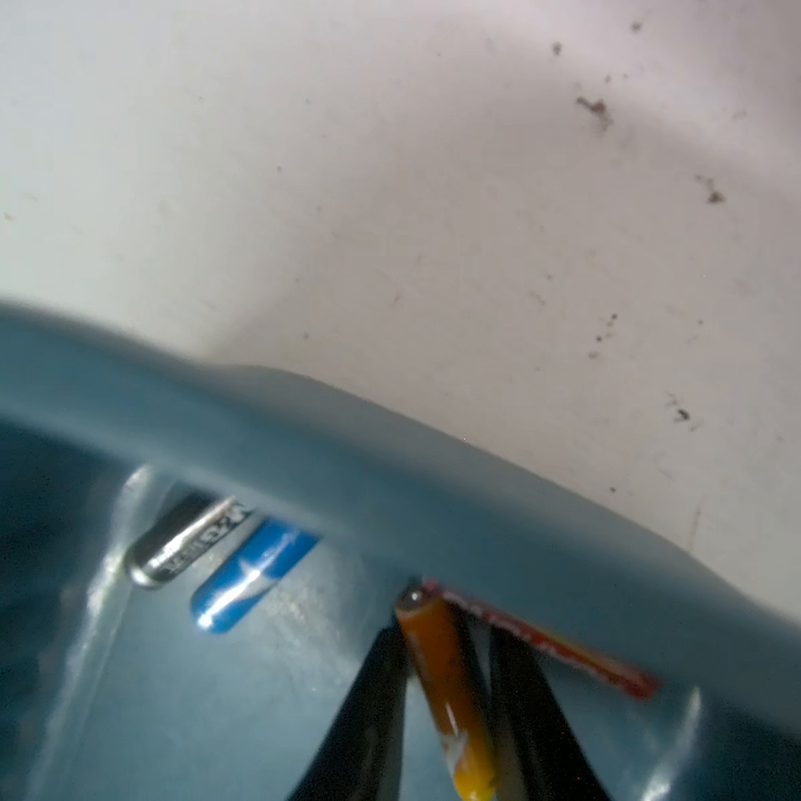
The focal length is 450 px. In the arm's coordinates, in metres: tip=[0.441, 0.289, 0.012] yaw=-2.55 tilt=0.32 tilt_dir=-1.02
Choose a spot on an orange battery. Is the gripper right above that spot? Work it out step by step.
Orange battery: pixel (444, 694)
Where the gripper would land: (441, 655)
Gap right in the picture: about 0.000 m
Gap up in the picture: about -0.001 m
Picture right, in the arm's axes = (cos(yaw), sin(yaw)) = (cos(-2.55), sin(-2.55)) = (-0.830, -0.558)
Picture up, in the arm's axes = (-sin(yaw), cos(yaw)) = (0.558, -0.830)
Move = gap right * picture right + gap up * picture up = 0.000 * (-0.830, -0.558) + (-0.001) * (0.558, -0.830) = (-0.001, 0.001) m
Goal = tip + move = (0.441, 0.289) + (-0.001, 0.001) = (0.440, 0.290) m
Length of the move = sqrt((-0.001)^2 + 0.001^2) = 0.001 m
Lined up (within 0.02 m)? 0.001 < 0.02, so yes
